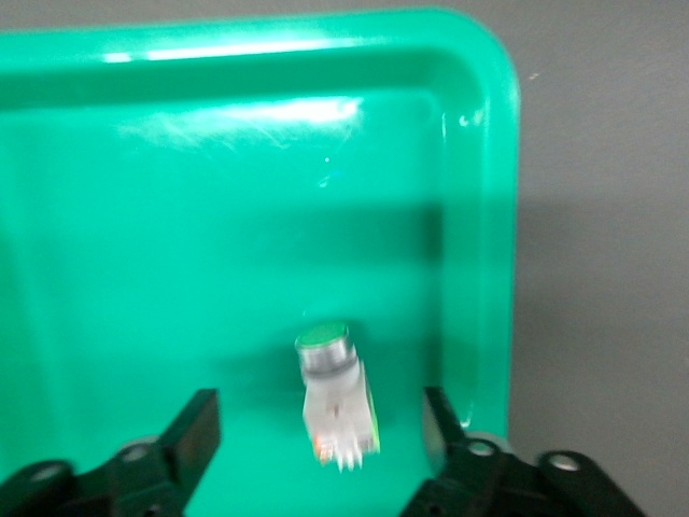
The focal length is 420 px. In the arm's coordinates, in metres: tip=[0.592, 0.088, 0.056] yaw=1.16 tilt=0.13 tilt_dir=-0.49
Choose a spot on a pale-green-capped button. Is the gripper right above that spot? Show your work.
Pale-green-capped button: pixel (335, 393)
Where the gripper would land: (325, 387)
Gap right in the image ~ 0.004 m
Gap up in the image ~ -0.002 m
Image right, in the arm's axes = (cos(yaw), sin(yaw)) = (cos(1.16), sin(1.16)) = (0.399, 0.917)
Image up, in the arm's axes = (-sin(yaw), cos(yaw)) = (-0.917, 0.399)
Move = gap right * image right + gap up * image up = 0.004 * (0.399, 0.917) + (-0.002) * (-0.917, 0.399) = (0.003, 0.003) m
New position = tip + move = (0.592, 0.088) + (0.003, 0.003) = (0.595, 0.091) m
Length of the move = sqrt(0.003**2 + 0.003**2) = 0.004 m
Lined up (within 0.02 m)? 0.004 < 0.02, so yes
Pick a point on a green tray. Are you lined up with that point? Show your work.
Green tray: pixel (215, 215)
Where the gripper would land: (325, 387)
Gap right in the image ~ -0.053 m
Gap up in the image ~ 0.076 m
Image right, in the arm's axes = (cos(yaw), sin(yaw)) = (cos(1.16), sin(1.16)) = (0.399, 0.917)
Image up, in the arm's axes = (-sin(yaw), cos(yaw)) = (-0.917, 0.399)
Move = gap right * image right + gap up * image up = -0.053 * (0.399, 0.917) + 0.076 * (-0.917, 0.399) = (-0.091, -0.018) m
New position = tip + move = (0.592, 0.088) + (-0.091, -0.018) = (0.501, 0.070) m
Length of the move = sqrt((-0.091)**2 + (-0.018)**2) = 0.093 m
Lined up (within 0.02 m)? 0.093 >= 0.02, so no
